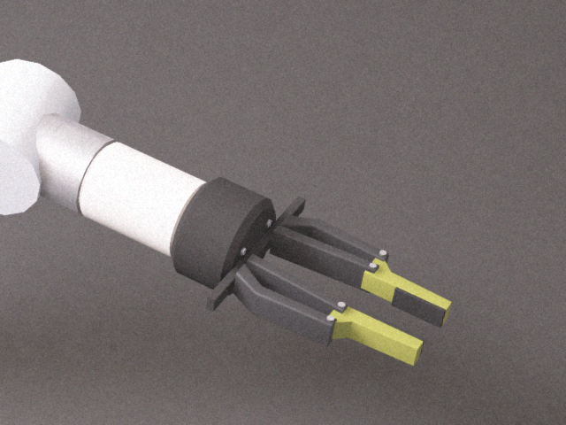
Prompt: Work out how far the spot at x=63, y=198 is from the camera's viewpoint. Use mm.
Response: 1162 mm

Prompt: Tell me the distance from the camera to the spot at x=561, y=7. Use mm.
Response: 1675 mm

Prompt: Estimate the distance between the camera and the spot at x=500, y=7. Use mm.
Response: 1673 mm

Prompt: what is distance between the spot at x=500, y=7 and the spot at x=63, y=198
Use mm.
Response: 643 mm

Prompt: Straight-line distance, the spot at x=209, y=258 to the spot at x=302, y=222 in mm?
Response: 73 mm

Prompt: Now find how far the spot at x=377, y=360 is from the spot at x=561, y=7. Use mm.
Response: 483 mm

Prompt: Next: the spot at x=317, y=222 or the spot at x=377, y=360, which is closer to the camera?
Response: the spot at x=317, y=222

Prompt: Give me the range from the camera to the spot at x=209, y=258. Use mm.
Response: 1117 mm

